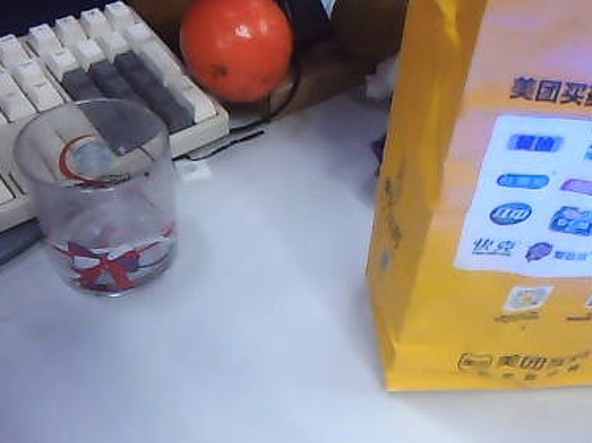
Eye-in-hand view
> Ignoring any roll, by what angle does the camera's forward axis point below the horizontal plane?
roughly 46 deg
